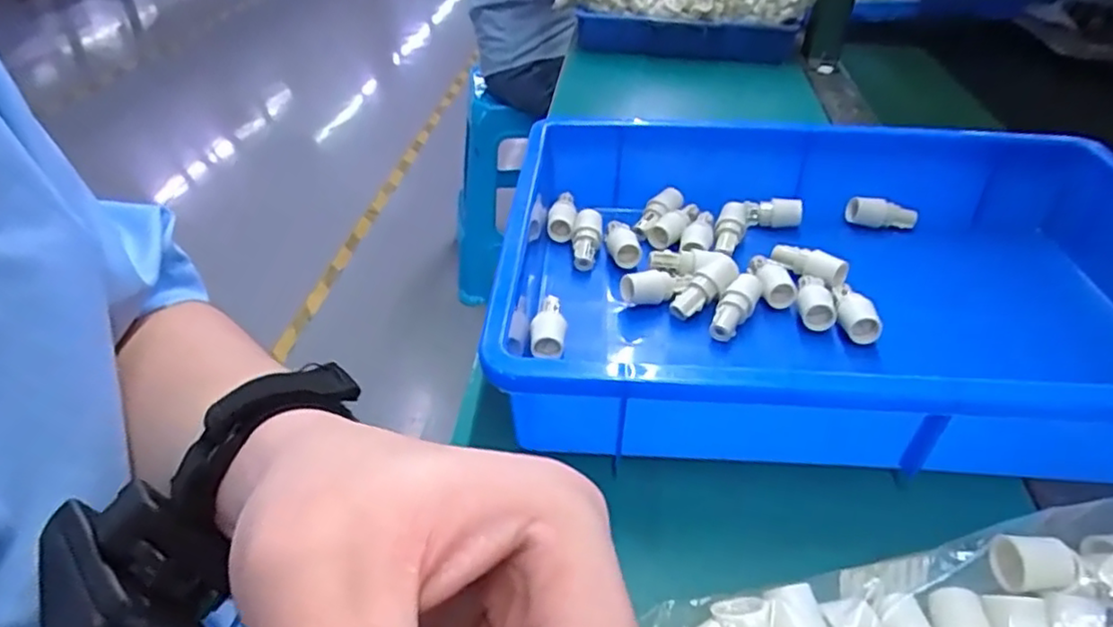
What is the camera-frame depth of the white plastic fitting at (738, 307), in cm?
42.9
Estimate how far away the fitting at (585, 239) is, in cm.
49.1
